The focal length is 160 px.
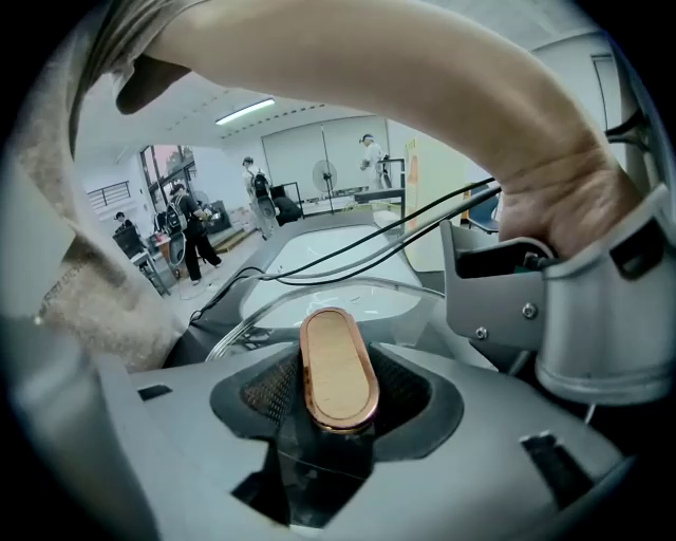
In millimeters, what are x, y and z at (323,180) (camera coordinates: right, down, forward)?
(-353, -2244, 3780)

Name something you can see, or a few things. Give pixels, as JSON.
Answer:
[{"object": "glass pot lid", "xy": [317, 298]}]

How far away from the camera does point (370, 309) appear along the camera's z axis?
0.202m

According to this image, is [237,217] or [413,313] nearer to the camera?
[413,313]

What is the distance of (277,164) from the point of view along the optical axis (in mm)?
4013

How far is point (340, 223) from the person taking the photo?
60.8cm

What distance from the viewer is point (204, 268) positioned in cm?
262.8

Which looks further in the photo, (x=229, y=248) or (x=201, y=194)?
(x=201, y=194)

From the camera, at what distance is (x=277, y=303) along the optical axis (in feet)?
0.713

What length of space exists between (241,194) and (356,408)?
17.905 feet

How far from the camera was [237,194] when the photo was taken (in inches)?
161.63

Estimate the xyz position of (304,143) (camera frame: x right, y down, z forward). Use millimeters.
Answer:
(-907, -3448, 3713)

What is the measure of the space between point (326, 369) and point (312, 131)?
5.167 metres

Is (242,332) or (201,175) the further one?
(201,175)

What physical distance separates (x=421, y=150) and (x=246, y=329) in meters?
0.321

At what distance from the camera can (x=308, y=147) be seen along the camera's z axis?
3780mm

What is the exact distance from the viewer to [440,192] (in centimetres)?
17.9

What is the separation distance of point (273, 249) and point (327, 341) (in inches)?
17.34
